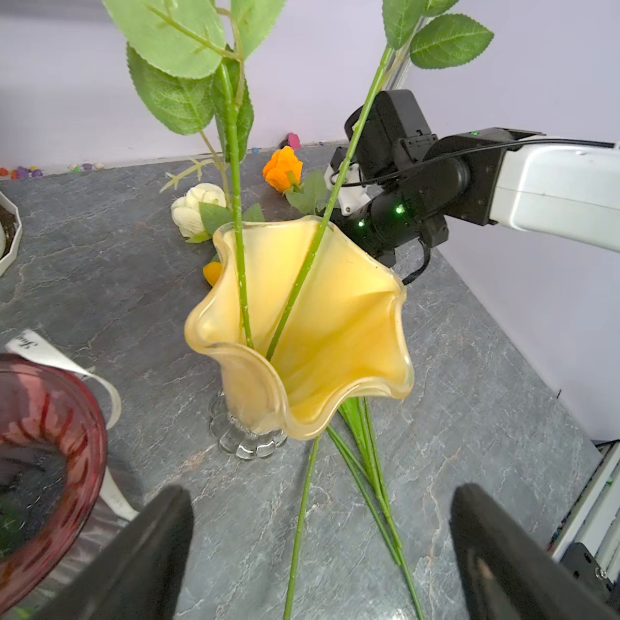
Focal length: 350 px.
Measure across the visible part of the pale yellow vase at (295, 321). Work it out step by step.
True span ≈ 13.4 cm
Edge pixels: (287, 221), (306, 439)
Span in pixels = √((306 - 287)² + (439 - 221)²) = 219 px
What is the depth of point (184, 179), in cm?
54.7
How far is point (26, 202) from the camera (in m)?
0.439
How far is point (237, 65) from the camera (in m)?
0.164
